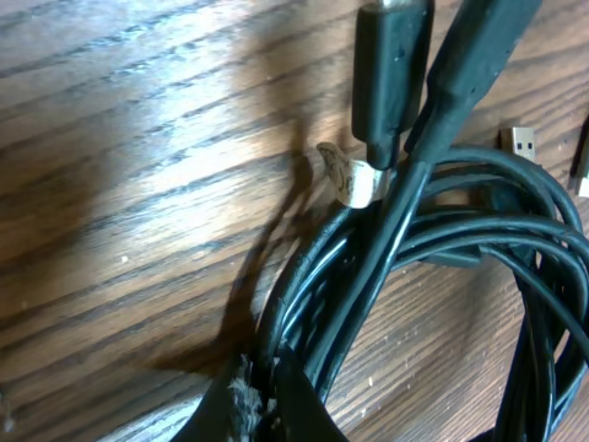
- Distance of the spot at pixel x=70, y=65 from the lens?
- about 6.6 centimeters
- When you look at this photo, can you tell me which of the two, the spot at pixel x=86, y=339 or the spot at pixel x=421, y=375, is positioned farther away from the camera that took it?
- the spot at pixel x=421, y=375
- How far is the spot at pixel x=188, y=283 from where the picture was taken?
- about 8.6 centimeters
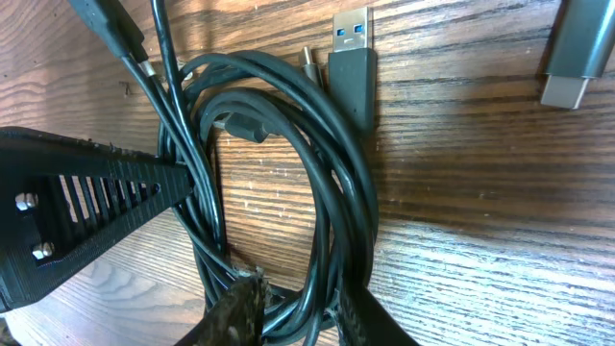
- Distance of the spot at pixel x=471, y=178 from the lens?
- about 9.6 centimeters
- When you look at this photo, can you tell me which of the two, the spot at pixel x=212, y=185 or the spot at pixel x=520, y=60, is positioned farther away from the camera that took it?
- the spot at pixel x=212, y=185
- How far is the spot at pixel x=194, y=203 from where the picture was taken?
- about 16.4 centimeters
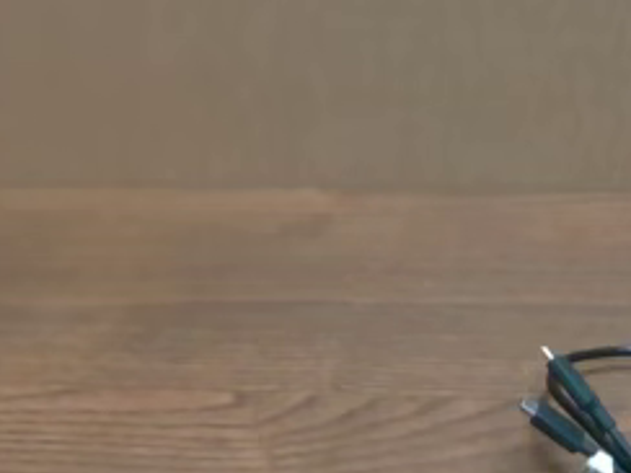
- Distance of the spot at pixel x=601, y=422 from the lens?
- about 31.3 centimeters
- When you look at this photo, can you tell me which of the two, the spot at pixel x=554, y=104 or the spot at pixel x=373, y=425, is positioned farther away from the camera that took it?
- the spot at pixel x=554, y=104
- How far is the spot at pixel x=205, y=311 from where the picture was taken?
- about 46.7 centimeters
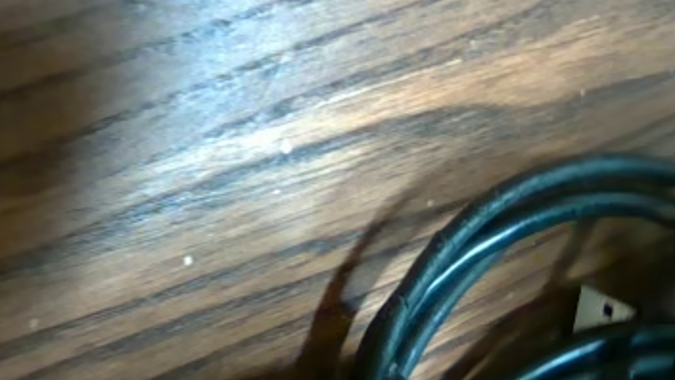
- Distance of the spot at pixel x=591, y=85 from the lens?
- about 10.6 centimeters
- When you look at this photo, can you tell me which of the two, the spot at pixel x=668, y=154 or the spot at pixel x=177, y=71, is positioned farther away from the camera that took it?
- the spot at pixel x=668, y=154
- How far is the spot at pixel x=121, y=233 from where the picture was taken?
- about 7.7 centimeters
